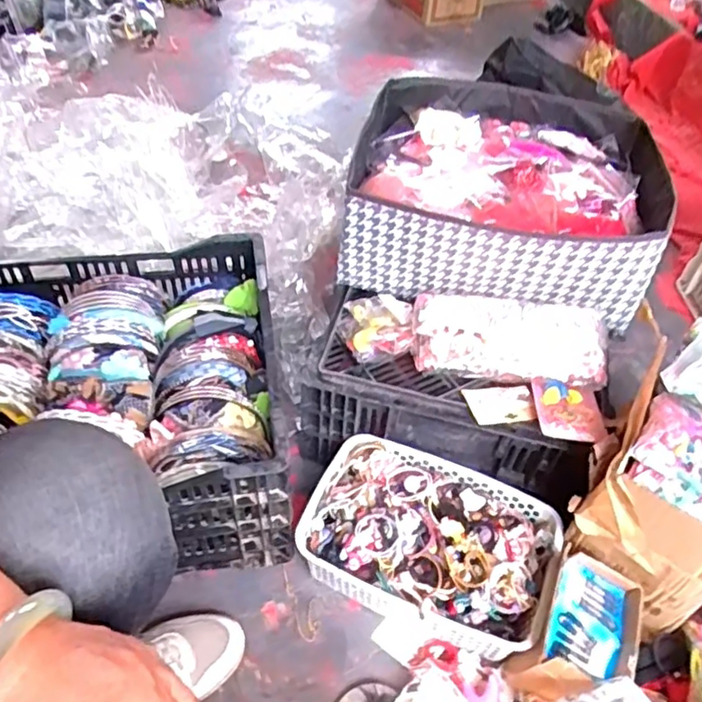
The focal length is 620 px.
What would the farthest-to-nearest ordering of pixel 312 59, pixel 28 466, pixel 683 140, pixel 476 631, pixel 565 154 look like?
pixel 312 59, pixel 683 140, pixel 565 154, pixel 476 631, pixel 28 466

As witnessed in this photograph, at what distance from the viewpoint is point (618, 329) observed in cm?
84.0

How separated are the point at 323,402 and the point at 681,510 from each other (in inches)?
16.76

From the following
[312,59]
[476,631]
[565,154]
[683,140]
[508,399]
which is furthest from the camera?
[312,59]

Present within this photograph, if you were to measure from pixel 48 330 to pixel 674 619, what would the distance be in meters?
0.86

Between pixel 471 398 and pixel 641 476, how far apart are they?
0.21 meters

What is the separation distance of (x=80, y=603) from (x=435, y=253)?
1.849ft

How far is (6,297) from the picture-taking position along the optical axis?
34.23 inches

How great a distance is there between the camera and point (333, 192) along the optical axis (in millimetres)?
1225

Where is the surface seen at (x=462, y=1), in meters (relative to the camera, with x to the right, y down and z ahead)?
(0.365, -1.142, 2.031)

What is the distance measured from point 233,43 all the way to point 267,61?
29.7cm

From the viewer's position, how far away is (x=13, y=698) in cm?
27.2

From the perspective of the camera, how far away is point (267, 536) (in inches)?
29.77

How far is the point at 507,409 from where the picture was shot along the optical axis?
30.26 inches

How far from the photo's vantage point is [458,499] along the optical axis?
0.79 m

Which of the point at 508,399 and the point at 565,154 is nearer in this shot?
the point at 508,399

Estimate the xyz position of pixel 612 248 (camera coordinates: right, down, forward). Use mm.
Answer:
(302, -118, 720)

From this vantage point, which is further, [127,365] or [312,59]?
[312,59]

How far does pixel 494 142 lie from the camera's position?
36.00 inches

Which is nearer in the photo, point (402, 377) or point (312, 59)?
point (402, 377)

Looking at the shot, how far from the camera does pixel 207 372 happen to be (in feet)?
2.62

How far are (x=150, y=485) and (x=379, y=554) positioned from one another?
398mm

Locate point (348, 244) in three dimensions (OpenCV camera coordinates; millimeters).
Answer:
(-4, -141, 827)
